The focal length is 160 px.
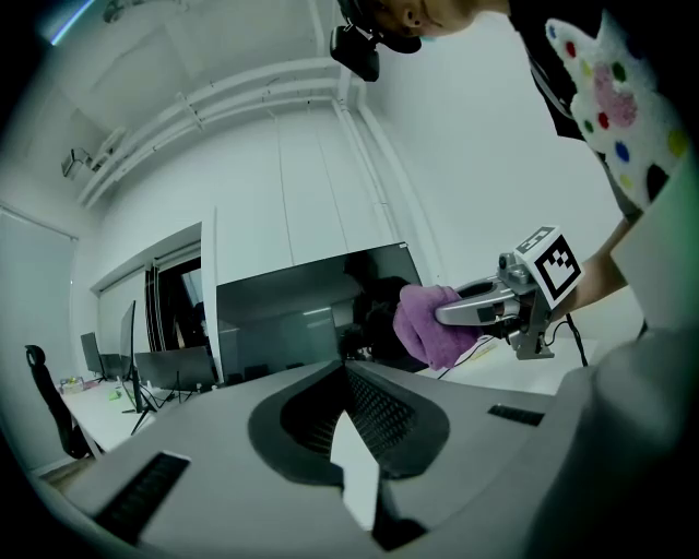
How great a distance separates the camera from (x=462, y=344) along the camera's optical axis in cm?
20.2

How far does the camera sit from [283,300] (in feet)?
1.448

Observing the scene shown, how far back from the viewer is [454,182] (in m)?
0.696

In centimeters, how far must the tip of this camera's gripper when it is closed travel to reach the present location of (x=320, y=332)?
33.1

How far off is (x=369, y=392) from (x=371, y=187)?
3.332 feet

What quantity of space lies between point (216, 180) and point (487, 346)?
6.132 ft

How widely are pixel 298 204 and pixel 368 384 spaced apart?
1036 millimetres

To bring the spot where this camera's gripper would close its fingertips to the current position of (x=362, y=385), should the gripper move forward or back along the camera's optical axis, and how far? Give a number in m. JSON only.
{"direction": "back", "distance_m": 0.024}

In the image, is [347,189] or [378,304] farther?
[347,189]

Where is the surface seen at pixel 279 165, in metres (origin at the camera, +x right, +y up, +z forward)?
(-0.482, 0.791, 0.969)

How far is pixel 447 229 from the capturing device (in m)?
0.826

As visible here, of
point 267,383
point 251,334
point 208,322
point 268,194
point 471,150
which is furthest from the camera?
point 268,194

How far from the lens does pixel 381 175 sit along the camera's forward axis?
3.292ft

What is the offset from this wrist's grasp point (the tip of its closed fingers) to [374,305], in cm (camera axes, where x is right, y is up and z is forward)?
(6.2, -1.9, 32.9)

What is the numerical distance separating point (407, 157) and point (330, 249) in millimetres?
809

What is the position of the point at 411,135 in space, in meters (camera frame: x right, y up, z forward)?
(0.410, 0.931, 0.837)

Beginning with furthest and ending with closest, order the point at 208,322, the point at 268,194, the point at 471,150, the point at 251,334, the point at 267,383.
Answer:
the point at 268,194 > the point at 208,322 > the point at 471,150 > the point at 251,334 > the point at 267,383

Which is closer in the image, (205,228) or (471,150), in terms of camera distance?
(471,150)

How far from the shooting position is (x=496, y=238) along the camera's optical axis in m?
0.592

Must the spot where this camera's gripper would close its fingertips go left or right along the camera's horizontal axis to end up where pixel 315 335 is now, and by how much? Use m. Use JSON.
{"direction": "left", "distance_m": 0.095}

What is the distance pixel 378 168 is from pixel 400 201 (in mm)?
303

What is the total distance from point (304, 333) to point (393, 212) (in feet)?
2.851

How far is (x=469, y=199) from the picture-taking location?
0.659 meters

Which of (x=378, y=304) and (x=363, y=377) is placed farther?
(x=378, y=304)

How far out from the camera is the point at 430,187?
838mm

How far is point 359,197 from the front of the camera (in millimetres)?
968

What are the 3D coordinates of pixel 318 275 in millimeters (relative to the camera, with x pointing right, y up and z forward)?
(-85, 8, 463)
